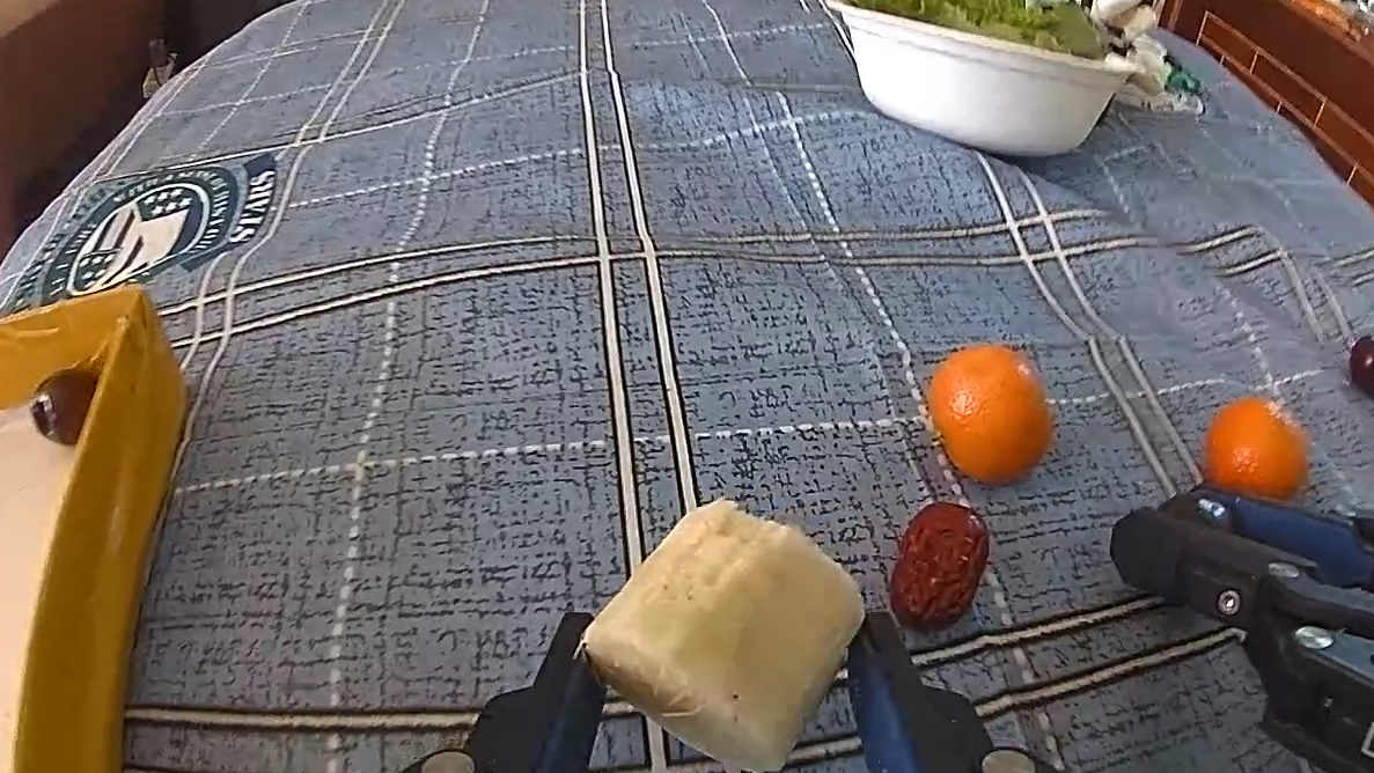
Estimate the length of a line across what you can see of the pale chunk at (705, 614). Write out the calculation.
Real size ~ 3.2 cm
Edge pixels: (633, 572), (827, 686)
Apparent size = sqrt((827 - 633)**2 + (686 - 572)**2) = 225 px
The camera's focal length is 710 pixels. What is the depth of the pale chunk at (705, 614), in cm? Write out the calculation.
Depth = focal length * real size / apparent size = 710 * 3.2 / 225 = 10.1 cm
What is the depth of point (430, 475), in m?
0.173
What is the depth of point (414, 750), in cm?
12.9
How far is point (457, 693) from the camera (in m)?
0.138
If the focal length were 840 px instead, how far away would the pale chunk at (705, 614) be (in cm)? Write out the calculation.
Depth = focal length * real size / apparent size = 840 * 3.2 / 225 = 11.9 cm
